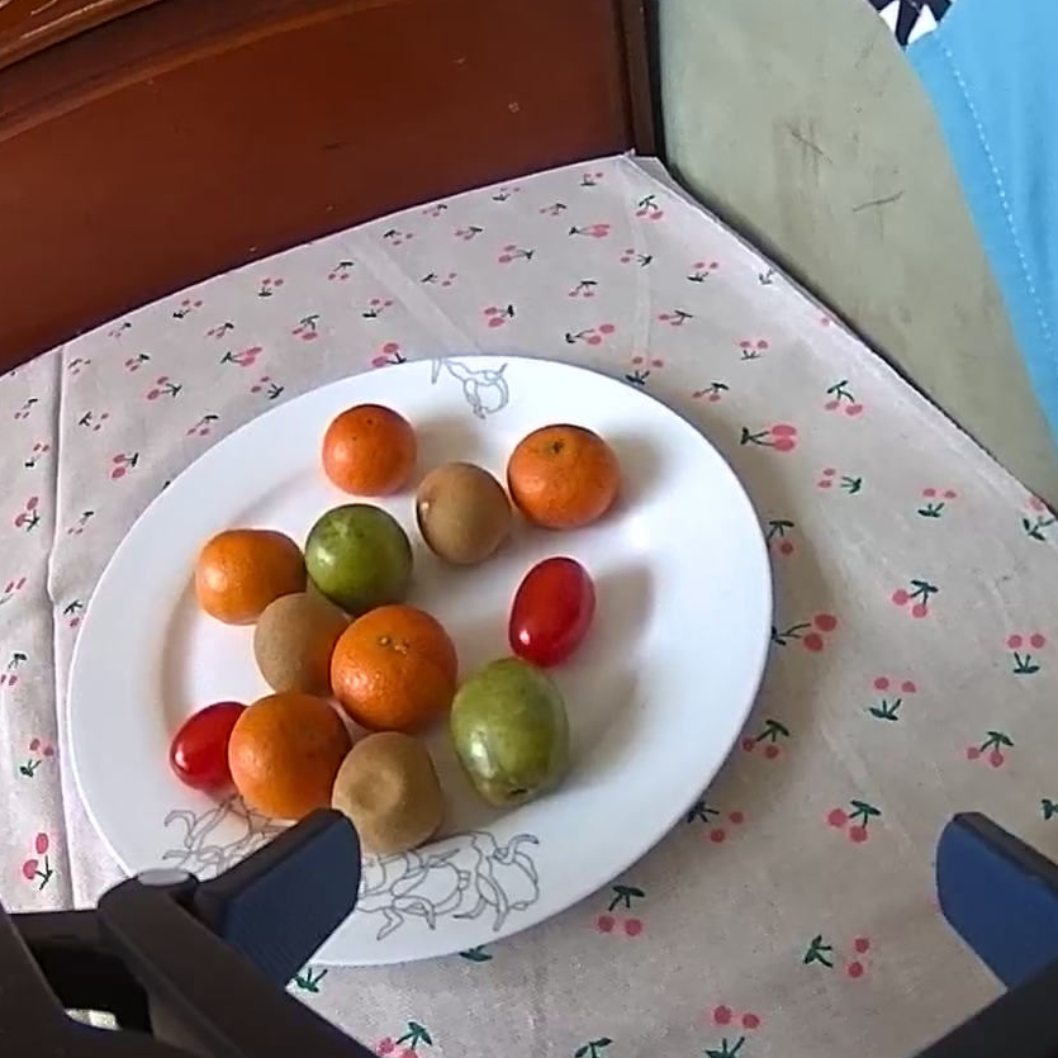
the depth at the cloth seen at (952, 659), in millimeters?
Approximately 241 millimeters.
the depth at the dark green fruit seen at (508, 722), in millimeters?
Approximately 207 millimeters.
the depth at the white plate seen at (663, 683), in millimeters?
Approximately 234 millimeters.
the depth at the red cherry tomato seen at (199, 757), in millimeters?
Approximately 218 millimeters.
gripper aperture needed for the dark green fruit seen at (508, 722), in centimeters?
2.7 centimeters
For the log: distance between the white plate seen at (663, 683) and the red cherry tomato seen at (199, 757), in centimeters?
About 12.0 centimeters, straight-line.
